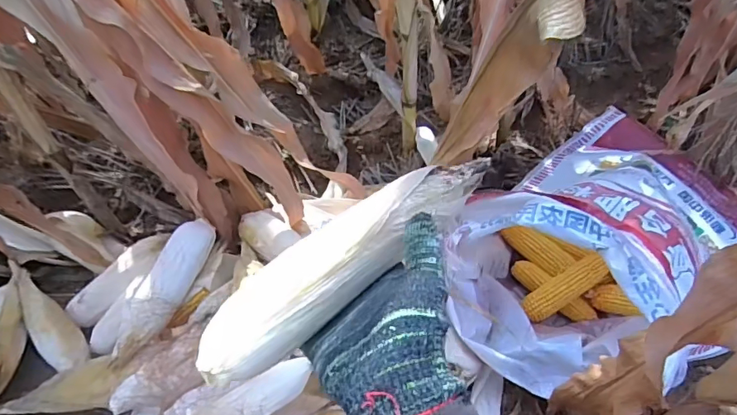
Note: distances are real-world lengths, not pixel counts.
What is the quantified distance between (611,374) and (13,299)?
935mm

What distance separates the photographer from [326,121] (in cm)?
125.7

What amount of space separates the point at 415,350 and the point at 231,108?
579mm

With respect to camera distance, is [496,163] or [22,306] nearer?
[22,306]

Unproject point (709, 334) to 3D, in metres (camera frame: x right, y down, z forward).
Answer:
(0.281, 0.104, 0.375)

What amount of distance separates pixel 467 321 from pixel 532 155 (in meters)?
0.565

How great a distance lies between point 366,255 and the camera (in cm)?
35.7

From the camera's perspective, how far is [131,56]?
0.677 m

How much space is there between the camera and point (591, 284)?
2.772 ft

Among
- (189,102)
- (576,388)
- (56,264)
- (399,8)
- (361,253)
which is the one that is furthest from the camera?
(56,264)

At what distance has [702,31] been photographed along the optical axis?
100.0cm

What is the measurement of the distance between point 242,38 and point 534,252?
956mm

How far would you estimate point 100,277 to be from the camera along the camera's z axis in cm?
90.7

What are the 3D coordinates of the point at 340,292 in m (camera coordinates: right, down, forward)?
(-0.018, 0.060, 0.349)

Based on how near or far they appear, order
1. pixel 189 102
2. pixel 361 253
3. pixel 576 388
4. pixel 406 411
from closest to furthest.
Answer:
pixel 406 411 < pixel 361 253 < pixel 576 388 < pixel 189 102

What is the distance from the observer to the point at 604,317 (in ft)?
2.852

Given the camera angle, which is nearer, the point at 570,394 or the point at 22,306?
the point at 570,394

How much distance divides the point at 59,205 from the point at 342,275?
0.985m

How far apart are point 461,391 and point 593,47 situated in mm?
1420

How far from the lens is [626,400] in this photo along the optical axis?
486 millimetres

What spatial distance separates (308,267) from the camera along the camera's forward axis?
34.8cm

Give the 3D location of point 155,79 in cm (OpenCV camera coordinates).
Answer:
(-26.7, -16.2, 68.4)

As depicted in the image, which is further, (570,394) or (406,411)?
(570,394)
